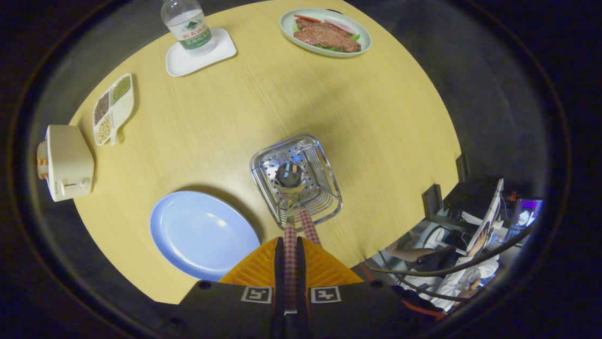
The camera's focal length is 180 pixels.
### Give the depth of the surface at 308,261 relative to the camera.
Around 10 cm

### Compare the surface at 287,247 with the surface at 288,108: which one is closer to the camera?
The surface at 287,247

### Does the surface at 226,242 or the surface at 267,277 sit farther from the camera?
The surface at 226,242

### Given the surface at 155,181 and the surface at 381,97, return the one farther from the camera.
The surface at 381,97

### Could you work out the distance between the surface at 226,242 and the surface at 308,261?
Around 22 cm

